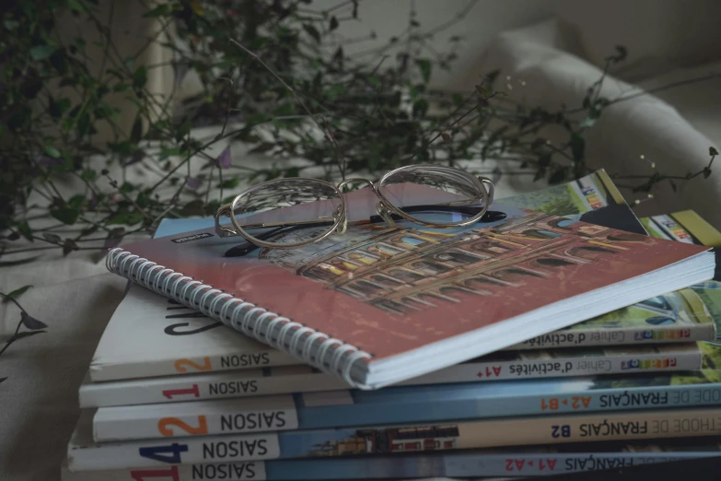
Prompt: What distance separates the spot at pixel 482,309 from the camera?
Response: 465 millimeters

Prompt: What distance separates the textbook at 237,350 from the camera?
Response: 469 millimeters

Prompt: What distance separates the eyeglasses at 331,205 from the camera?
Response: 593 millimeters

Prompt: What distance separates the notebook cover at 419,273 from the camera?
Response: 509 millimeters

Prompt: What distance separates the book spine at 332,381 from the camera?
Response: 466 millimeters

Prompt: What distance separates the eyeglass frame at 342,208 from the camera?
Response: 577 millimeters

